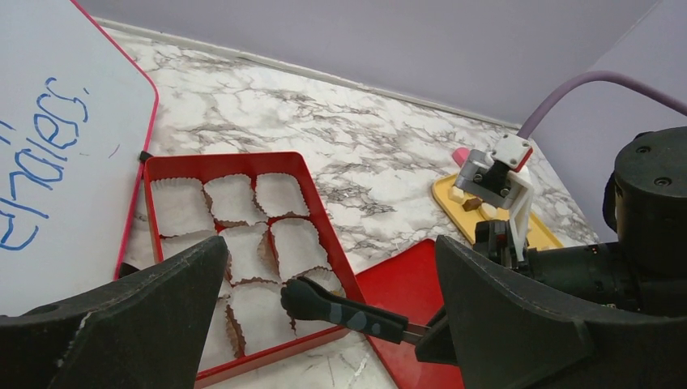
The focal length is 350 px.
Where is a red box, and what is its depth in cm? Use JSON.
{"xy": [227, 164], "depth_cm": 46.4}
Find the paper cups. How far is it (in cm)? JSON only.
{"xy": [231, 199], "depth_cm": 46.2}
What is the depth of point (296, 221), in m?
0.482
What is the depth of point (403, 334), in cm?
30.7
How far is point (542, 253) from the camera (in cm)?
24.6
